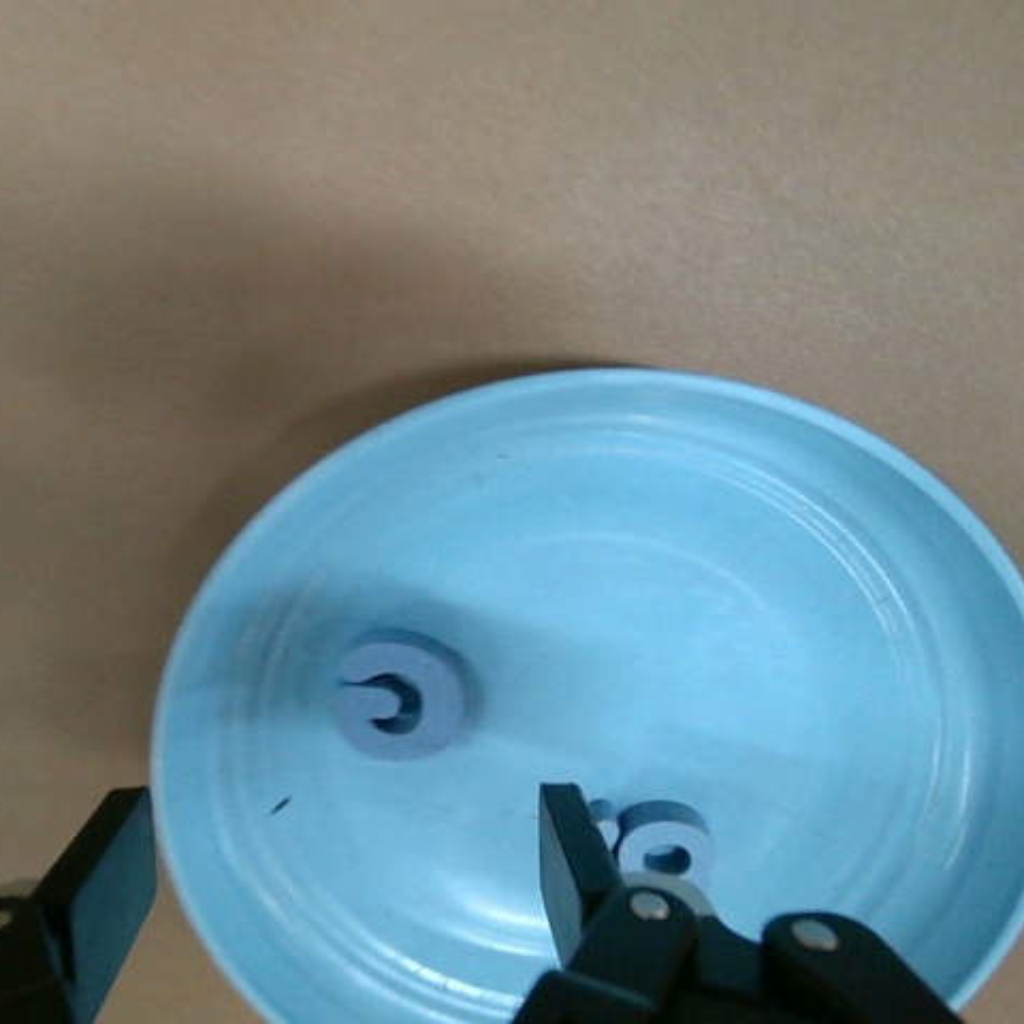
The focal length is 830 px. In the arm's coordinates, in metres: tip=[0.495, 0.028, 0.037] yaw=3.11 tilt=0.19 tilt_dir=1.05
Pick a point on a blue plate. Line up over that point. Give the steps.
Blue plate: pixel (705, 598)
Going straight down, the gripper lands at: (364, 729)
Offset right in the picture ≈ 0.077 m
Offset up in the picture ≈ 0.033 m
Picture right, in the arm's axes = (cos(yaw), sin(yaw)) = (cos(3.11), sin(3.11)) = (-1.000, 0.032)
Picture up, in the arm's axes = (-sin(yaw), cos(yaw)) = (-0.032, -1.000)
Move = offset right × picture right + offset up × picture up = 0.077 × (-1.000, 0.032) + 0.033 × (-0.032, -1.000) = (-0.078, -0.031) m
Target = tip + move = (0.495, 0.028) + (-0.078, -0.031) = (0.417, -0.003) m
Distance to move = √((-0.078)² + (-0.031)²) = 0.084 m
Lined up before moving (within 0.02 m)? 0.084 ≥ 0.02, so no
